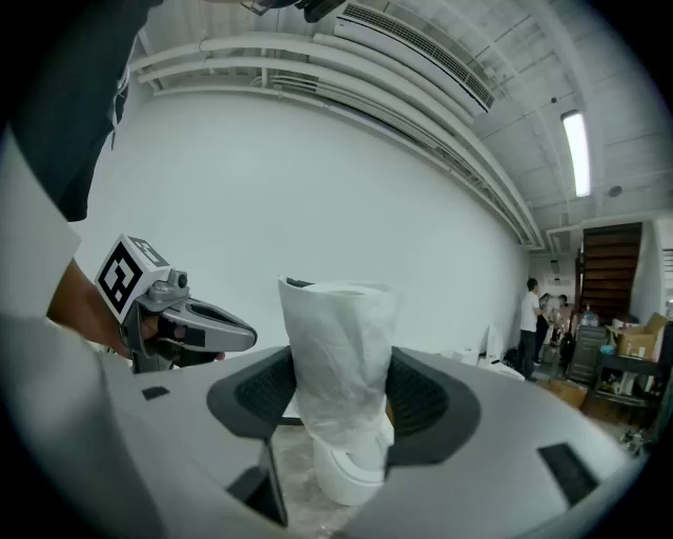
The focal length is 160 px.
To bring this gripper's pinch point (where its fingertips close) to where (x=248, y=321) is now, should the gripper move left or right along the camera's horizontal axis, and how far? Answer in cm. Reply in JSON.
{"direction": "left", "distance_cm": 55.4}

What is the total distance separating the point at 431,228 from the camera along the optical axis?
4.345 feet

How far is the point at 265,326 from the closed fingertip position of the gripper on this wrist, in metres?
0.97

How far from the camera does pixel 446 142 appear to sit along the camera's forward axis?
3.444ft

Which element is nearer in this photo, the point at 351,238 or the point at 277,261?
the point at 277,261

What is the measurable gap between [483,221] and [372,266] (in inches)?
73.63

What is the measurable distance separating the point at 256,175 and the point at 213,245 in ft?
1.76

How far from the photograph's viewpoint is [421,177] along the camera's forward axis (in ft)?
4.33

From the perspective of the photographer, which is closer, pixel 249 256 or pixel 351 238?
pixel 249 256

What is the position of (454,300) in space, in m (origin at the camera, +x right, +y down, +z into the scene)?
(1.181, 0.332, 1.398)

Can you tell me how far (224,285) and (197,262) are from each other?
0.24 metres

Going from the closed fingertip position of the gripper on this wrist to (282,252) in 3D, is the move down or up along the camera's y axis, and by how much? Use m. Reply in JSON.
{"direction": "up", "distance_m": 0.153}

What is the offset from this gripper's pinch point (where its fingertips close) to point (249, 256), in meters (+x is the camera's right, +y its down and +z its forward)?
(-0.541, -0.125, 0.786)

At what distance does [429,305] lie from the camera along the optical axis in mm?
1289

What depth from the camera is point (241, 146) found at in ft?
2.85

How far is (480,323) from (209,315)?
2501 mm

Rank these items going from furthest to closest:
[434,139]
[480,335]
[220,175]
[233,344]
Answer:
1. [480,335]
2. [434,139]
3. [220,175]
4. [233,344]

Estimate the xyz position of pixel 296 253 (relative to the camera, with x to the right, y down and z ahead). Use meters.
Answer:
(-0.273, -0.094, 0.976)

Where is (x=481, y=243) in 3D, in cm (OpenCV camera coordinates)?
(179.3, -30.9, 160.1)

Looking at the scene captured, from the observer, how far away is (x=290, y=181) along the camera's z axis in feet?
3.19

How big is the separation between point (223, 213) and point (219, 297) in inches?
20.80

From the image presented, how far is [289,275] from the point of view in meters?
0.96

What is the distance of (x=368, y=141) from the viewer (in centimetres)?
116.1

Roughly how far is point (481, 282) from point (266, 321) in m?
2.31

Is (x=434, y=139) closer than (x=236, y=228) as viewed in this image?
No

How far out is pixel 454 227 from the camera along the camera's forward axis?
4.702 ft

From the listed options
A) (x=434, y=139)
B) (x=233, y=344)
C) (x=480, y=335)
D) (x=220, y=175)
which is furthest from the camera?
(x=480, y=335)
